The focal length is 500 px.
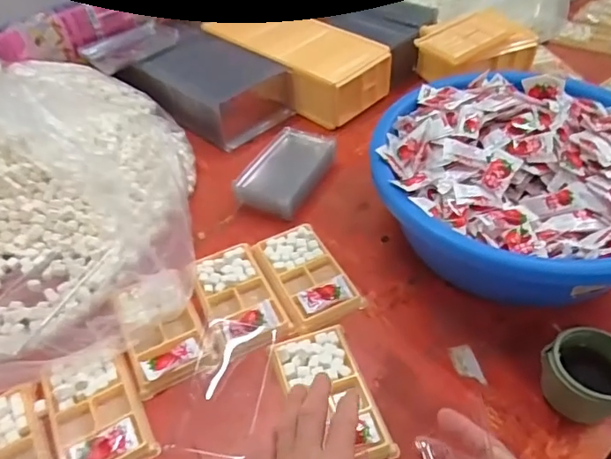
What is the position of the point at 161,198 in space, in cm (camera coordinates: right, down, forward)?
(-17.8, -3.9, 61.5)

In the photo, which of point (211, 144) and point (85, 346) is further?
point (211, 144)

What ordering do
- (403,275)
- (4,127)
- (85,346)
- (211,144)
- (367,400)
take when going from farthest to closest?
1. (211,144)
2. (4,127)
3. (403,275)
4. (85,346)
5. (367,400)

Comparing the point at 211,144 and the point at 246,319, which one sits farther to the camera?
the point at 211,144

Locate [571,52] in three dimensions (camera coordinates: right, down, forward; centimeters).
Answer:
(46.1, -30.6, 85.8)

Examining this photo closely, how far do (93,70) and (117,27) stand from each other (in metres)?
0.103

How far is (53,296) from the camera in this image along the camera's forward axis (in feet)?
1.826

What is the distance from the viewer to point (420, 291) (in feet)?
1.760

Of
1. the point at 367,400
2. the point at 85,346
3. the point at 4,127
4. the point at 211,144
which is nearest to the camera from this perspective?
the point at 367,400

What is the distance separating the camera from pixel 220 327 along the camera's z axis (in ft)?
1.679

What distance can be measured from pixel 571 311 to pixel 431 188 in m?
0.193

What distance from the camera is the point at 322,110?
75.4cm

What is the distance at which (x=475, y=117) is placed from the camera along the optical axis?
0.531 m

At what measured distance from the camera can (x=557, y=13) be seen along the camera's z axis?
3.072ft

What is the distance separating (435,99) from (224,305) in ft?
1.113

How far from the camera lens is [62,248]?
60.6 cm

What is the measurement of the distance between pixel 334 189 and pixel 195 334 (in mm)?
270

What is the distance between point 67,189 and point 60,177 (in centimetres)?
1.7

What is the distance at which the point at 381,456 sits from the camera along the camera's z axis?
41.9 centimetres

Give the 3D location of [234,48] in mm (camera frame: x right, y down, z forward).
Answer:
(-115, -294, 809)

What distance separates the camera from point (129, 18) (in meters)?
0.828

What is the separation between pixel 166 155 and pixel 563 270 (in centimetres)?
47.3

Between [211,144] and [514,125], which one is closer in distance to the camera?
[514,125]
